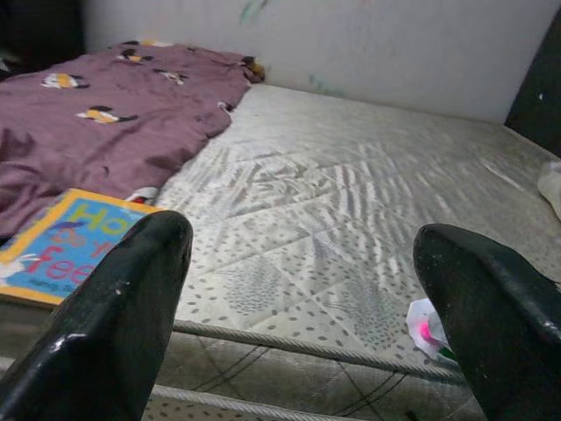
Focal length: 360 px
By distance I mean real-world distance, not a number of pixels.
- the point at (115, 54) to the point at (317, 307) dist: 1283 millimeters
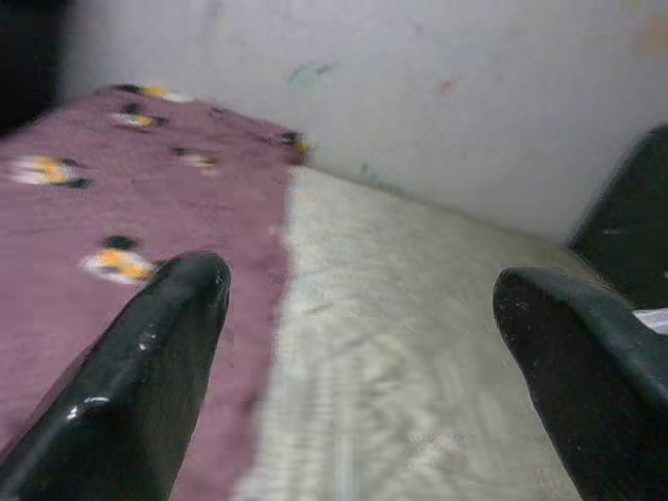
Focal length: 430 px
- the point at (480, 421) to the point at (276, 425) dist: 326 millimeters
